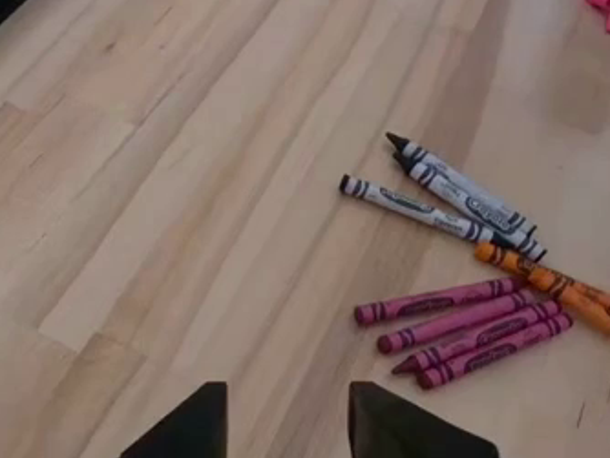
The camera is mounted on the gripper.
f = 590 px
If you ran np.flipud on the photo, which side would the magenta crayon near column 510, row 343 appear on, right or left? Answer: Right.
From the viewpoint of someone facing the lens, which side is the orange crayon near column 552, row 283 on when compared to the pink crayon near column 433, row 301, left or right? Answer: Left.
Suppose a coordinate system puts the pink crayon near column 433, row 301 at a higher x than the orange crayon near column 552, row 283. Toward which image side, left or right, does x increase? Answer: Left.
